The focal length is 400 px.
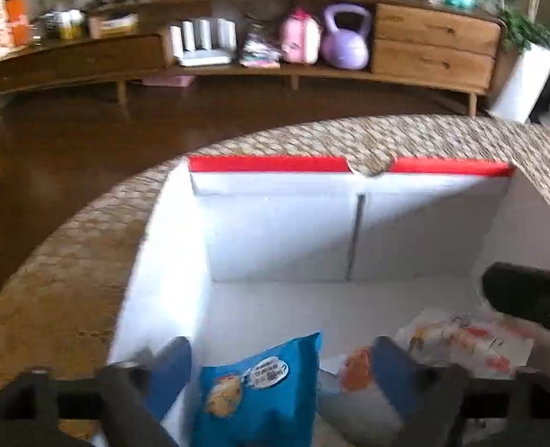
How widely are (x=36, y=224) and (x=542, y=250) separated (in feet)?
4.352

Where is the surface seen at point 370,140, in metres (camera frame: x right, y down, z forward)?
(0.108, -0.096, 0.439)

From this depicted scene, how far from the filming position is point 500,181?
221mm

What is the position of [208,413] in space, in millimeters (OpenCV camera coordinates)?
(-34, 95, 184)

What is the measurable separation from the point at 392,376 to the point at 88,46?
70.79 inches

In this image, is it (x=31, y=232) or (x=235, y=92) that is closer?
(x=31, y=232)

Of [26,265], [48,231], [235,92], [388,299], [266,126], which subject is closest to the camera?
[388,299]

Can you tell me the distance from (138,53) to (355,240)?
5.142ft

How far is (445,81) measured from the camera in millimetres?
1413

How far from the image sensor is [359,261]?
0.271 meters

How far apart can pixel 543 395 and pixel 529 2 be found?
5.874 ft

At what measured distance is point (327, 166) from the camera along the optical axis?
8.66 inches

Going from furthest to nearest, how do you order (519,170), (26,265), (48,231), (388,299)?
1. (48,231)
2. (26,265)
3. (388,299)
4. (519,170)

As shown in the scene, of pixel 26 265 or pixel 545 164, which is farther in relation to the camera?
pixel 545 164

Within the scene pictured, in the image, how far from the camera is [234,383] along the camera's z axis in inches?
7.35

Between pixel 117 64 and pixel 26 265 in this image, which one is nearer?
pixel 26 265

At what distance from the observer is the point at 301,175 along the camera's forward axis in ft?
0.732

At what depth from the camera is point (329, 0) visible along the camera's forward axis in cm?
131.5

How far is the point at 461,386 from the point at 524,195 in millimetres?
169

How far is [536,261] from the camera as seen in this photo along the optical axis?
19.6 centimetres

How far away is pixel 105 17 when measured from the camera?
143.7cm

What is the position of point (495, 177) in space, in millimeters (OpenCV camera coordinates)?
(136, -30, 220)

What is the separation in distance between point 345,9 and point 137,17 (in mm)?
871
